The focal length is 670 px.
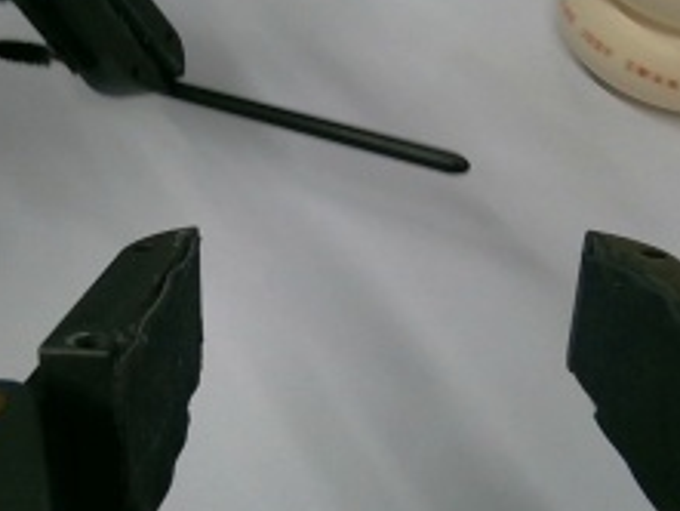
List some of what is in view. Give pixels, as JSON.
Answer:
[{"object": "stick", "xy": [318, 130]}]

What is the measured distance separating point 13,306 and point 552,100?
198 mm

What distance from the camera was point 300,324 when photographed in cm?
20.3

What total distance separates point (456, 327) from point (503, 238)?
3.4 cm

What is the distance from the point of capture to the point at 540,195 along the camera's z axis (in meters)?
0.217

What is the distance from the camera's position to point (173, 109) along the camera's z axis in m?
0.259

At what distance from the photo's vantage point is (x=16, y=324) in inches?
8.51

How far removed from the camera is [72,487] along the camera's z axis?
0.231 ft

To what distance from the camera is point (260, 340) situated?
7.97 inches

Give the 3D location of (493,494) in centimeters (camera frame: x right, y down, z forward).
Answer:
(3.9, 6.0, 17.2)

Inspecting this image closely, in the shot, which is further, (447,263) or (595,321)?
(447,263)

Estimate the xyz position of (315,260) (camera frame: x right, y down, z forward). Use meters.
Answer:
(-0.008, 0.001, 0.214)

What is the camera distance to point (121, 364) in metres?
0.068

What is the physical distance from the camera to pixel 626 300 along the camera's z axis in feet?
0.287

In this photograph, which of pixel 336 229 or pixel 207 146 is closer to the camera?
pixel 336 229

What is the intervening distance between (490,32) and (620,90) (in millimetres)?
57

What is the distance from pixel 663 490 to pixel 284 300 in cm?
14.0
